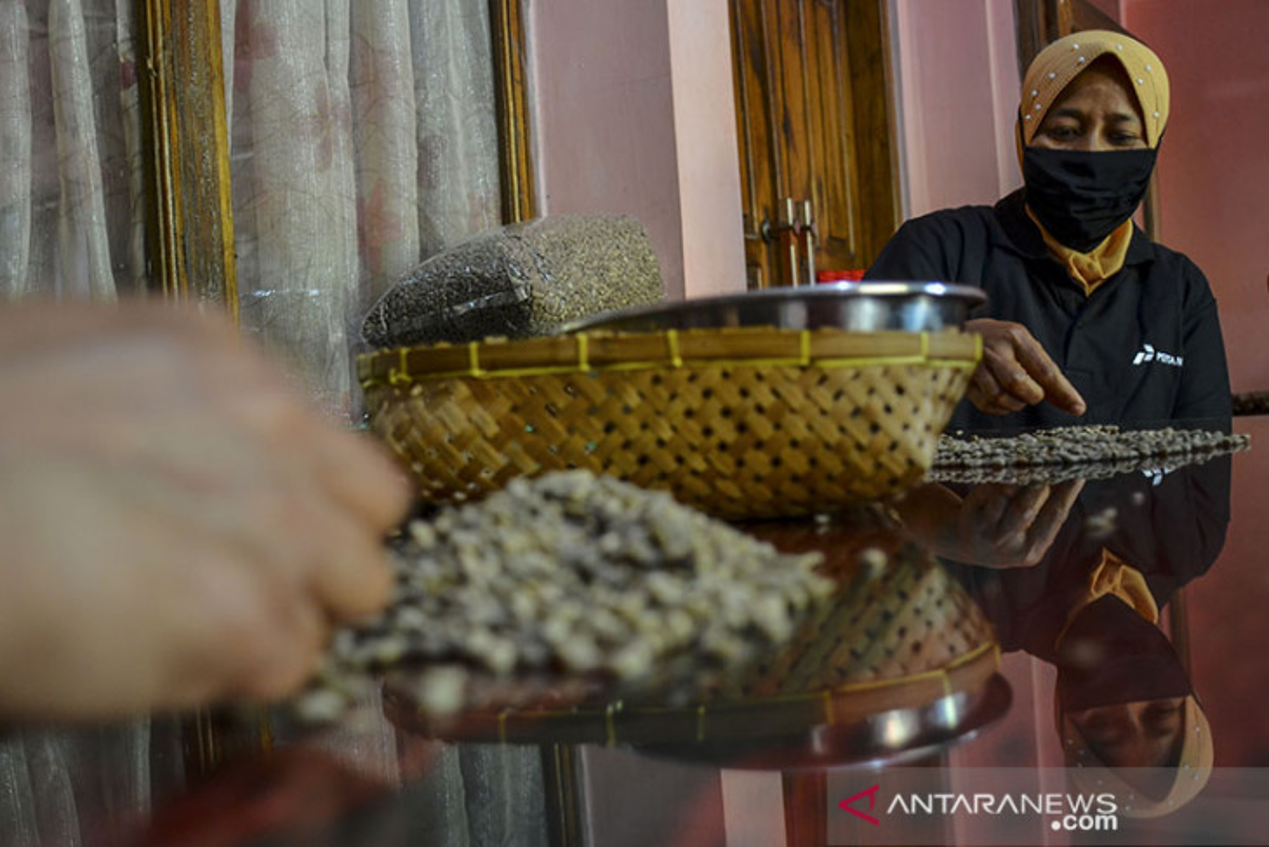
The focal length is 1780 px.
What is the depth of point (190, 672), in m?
0.887
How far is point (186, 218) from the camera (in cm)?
200.0
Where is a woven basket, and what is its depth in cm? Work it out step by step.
Position in the image: (677, 413)
Edges: (374, 413), (948, 413)
Apparent size = 948 − 374 = 574 px
Real size ≈ 36.8 cm
Distance = focal length × real size / apparent size = 1780 × 36.8 / 574 = 114.1 cm
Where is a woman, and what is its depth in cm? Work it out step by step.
Position in the image: (1078, 258)
Edges: (1064, 39), (1085, 421)
Apparent size = √((1085 − 1064)² + (421 − 39)²) = 383 px
Real size ≈ 52.5 cm
Distance = focal length × real size / apparent size = 1780 × 52.5 / 383 = 244.0 cm
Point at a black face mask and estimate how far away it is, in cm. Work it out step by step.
Position in the image: (1085, 190)
Edges: (1028, 200), (1149, 180)
Apparent size = √((1149 − 1028)² + (200 − 180)²) = 123 px
Real size ≈ 16.4 cm
Distance = focal length × real size / apparent size = 1780 × 16.4 / 123 = 237.3 cm
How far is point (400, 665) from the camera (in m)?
0.943
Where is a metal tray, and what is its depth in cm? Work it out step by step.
Position in the image: (807, 310)
Edges: (560, 327), (984, 300)
Apparent size = √((984 − 560)² + (327 − 300)²) = 425 px
Real size ≈ 27.7 cm
Distance = focal length × real size / apparent size = 1780 × 27.7 / 425 = 116.0 cm
